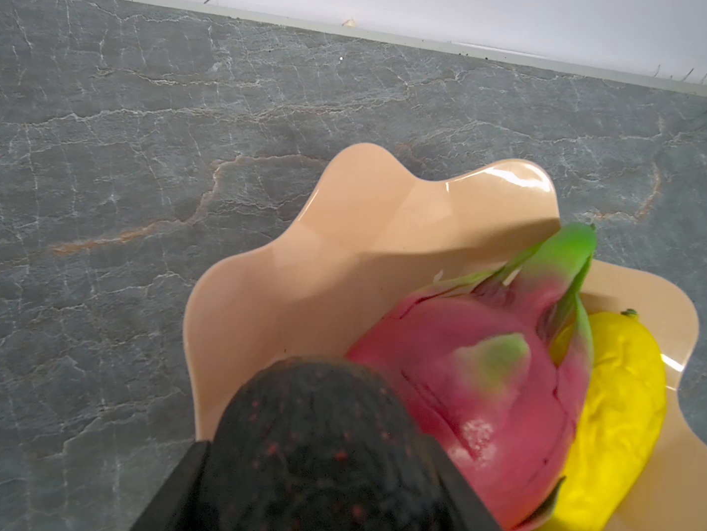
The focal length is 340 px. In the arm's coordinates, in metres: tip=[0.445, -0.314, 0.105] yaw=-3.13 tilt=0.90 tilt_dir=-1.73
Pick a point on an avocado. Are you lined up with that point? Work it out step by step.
Avocado: at (321, 492)
Where the gripper would land, going straight down: (301, 464)
Offset right in the picture ~ -0.004 m
Offset up in the picture ~ -0.001 m
Picture right, in the arm's axes = (cos(yaw), sin(yaw)) = (cos(-3.13), sin(-3.13)) = (-1.000, -0.012)
Picture up, in the arm's axes = (-sin(yaw), cos(yaw)) = (0.012, -1.000)
Move = offset right * picture right + offset up * picture up = -0.004 * (-1.000, -0.012) + (-0.001) * (0.012, -1.000) = (0.004, 0.001) m
Target = tip + move = (0.445, -0.314) + (0.004, 0.001) = (0.449, -0.313) m
Length of the move = sqrt(0.004**2 + 0.001**2) = 0.004 m
Lined up (within 0.02 m)? 0.004 < 0.02, so yes
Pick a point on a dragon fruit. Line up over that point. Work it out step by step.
Dragon fruit: at (456, 347)
Where the gripper would land, going straight down: (301, 464)
Offset right in the picture ~ 0.055 m
Offset up in the picture ~ 0.032 m
Picture right, in the arm's axes = (cos(yaw), sin(yaw)) = (cos(-3.13), sin(-3.13)) = (-1.000, -0.012)
Picture up, in the arm's axes = (-sin(yaw), cos(yaw)) = (0.012, -1.000)
Move = offset right * picture right + offset up * picture up = 0.055 * (-1.000, -0.012) + 0.032 * (0.012, -1.000) = (-0.055, -0.033) m
Target = tip + move = (0.445, -0.314) + (-0.055, -0.033) = (0.390, -0.347) m
Length of the move = sqrt((-0.055)**2 + (-0.033)**2) = 0.064 m
Already lined up (within 0.02 m)? 0.064 >= 0.02, so no
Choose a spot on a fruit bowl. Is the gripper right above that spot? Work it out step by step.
Fruit bowl: at (384, 233)
Where the gripper would land, going straight down: (301, 464)
Offset right in the picture ~ 0.057 m
Offset up in the picture ~ 0.101 m
Picture right, in the arm's axes = (cos(yaw), sin(yaw)) = (cos(-3.13), sin(-3.13)) = (-1.000, -0.012)
Picture up, in the arm's axes = (-sin(yaw), cos(yaw)) = (0.012, -1.000)
Move = offset right * picture right + offset up * picture up = 0.057 * (-1.000, -0.012) + 0.101 * (0.012, -1.000) = (-0.056, -0.102) m
Target = tip + move = (0.445, -0.314) + (-0.056, -0.102) = (0.389, -0.416) m
Length of the move = sqrt((-0.056)**2 + (-0.102)**2) = 0.116 m
Lined up (within 0.02 m)? 0.116 >= 0.02, so no
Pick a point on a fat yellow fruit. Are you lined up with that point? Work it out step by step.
Fat yellow fruit: at (626, 403)
Where the gripper would land, going straight down: (301, 464)
Offset right in the picture ~ 0.140 m
Offset up in the picture ~ 0.016 m
Picture right, in the arm's axes = (cos(yaw), sin(yaw)) = (cos(-3.13), sin(-3.13)) = (-1.000, -0.012)
Picture up, in the arm's axes = (-sin(yaw), cos(yaw)) = (0.012, -1.000)
Move = offset right * picture right + offset up * picture up = 0.140 * (-1.000, -0.012) + 0.016 * (0.012, -1.000) = (-0.140, -0.018) m
Target = tip + move = (0.445, -0.314) + (-0.140, -0.018) = (0.305, -0.332) m
Length of the move = sqrt((-0.140)**2 + (-0.018)**2) = 0.141 m
Lined up (within 0.02 m)? 0.141 >= 0.02, so no
